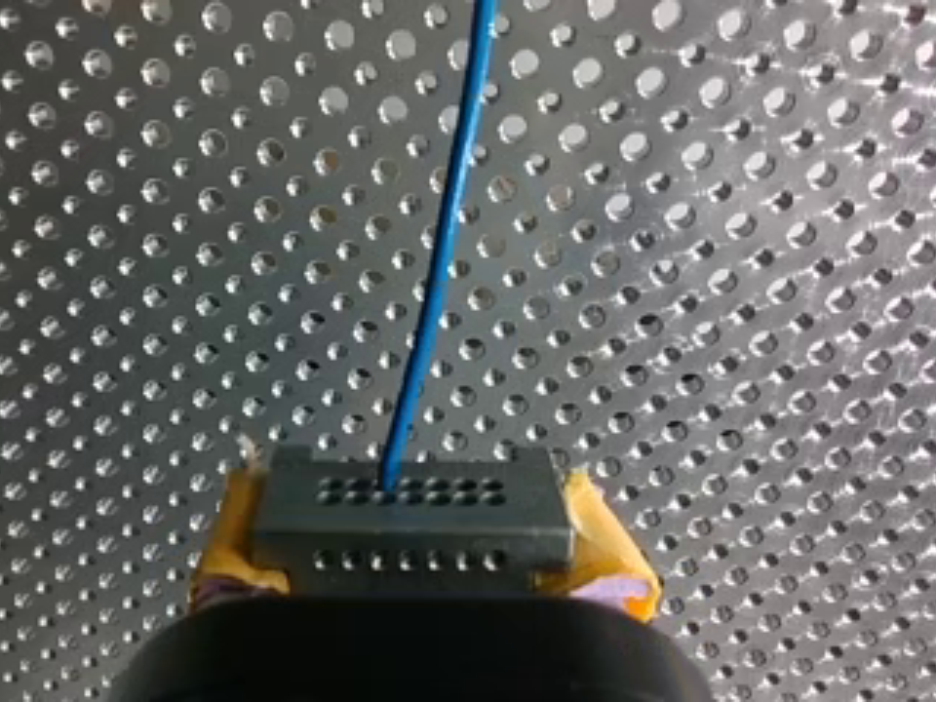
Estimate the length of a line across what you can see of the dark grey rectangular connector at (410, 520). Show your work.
Real span ≈ 4.1 cm
Opposite edges: (255, 520), (568, 520)
Apparent span = 568 - 255 = 313 px
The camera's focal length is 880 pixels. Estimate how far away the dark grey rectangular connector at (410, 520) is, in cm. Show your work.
Depth = focal length · real span / apparent span = 880 · 4.1 / 313 = 11.5 cm
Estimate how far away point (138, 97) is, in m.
0.298
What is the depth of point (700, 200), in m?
0.293
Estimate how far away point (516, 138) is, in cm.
29.2
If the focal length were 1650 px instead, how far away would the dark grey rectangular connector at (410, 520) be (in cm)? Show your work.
Depth = focal length · real span / apparent span = 1650 · 4.1 / 313 = 21.6 cm
